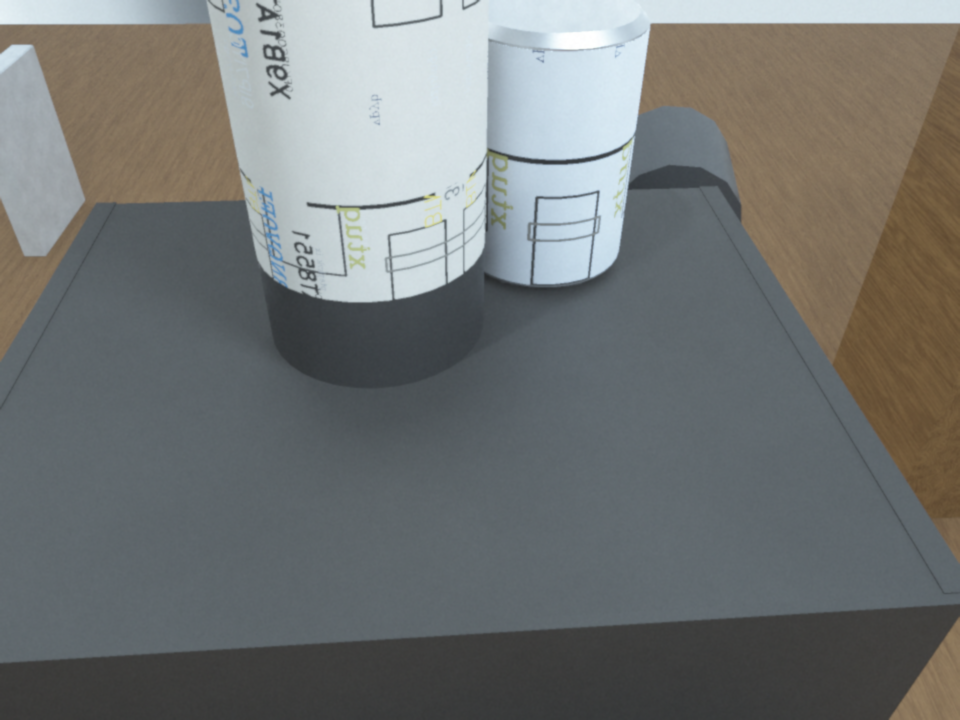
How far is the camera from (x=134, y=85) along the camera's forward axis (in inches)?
161.71

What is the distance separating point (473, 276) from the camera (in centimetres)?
30.1

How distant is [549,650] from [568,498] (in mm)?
50

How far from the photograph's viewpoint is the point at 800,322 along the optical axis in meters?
0.338

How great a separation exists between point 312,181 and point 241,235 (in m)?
0.152

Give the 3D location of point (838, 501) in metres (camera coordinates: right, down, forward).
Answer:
(0.117, 0.046, 0.263)

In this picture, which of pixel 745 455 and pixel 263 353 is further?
pixel 263 353

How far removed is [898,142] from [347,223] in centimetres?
404.0

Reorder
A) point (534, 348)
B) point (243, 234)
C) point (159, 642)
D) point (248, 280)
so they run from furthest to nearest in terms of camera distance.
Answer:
point (243, 234) → point (248, 280) → point (534, 348) → point (159, 642)

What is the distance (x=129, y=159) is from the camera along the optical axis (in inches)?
136.15

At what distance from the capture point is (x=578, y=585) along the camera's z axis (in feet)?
0.779

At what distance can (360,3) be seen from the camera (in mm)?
217

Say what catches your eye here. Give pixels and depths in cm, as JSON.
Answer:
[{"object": "can", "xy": [559, 136], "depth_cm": 30.6}]

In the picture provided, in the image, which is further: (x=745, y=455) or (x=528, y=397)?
(x=528, y=397)

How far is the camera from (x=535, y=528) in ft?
0.832

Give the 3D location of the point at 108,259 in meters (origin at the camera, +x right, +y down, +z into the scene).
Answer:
(-0.171, -0.046, 0.371)

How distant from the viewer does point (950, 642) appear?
172.2 centimetres

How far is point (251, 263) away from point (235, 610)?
0.185 meters
